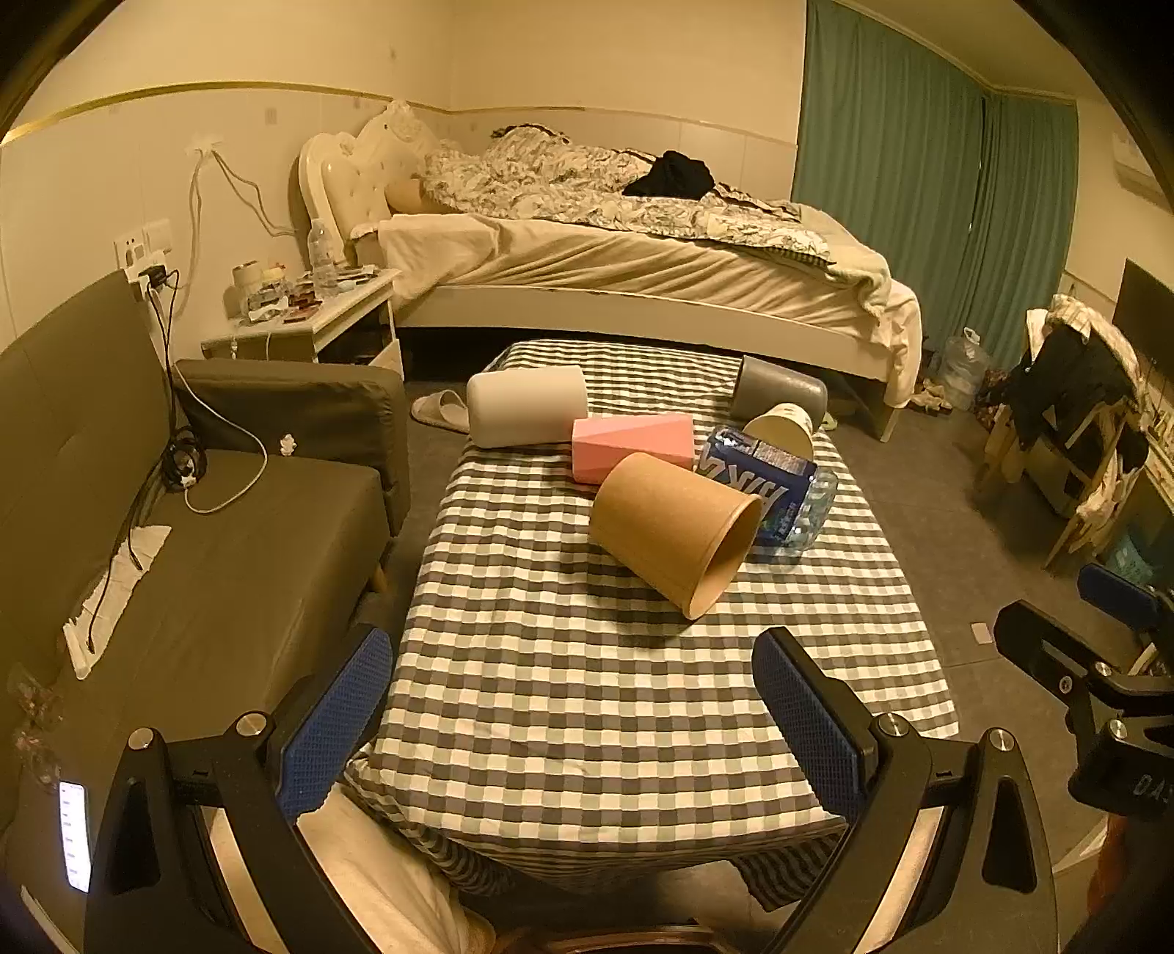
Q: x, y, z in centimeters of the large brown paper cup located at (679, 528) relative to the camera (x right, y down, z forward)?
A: 6.2, 1.4, 25.1
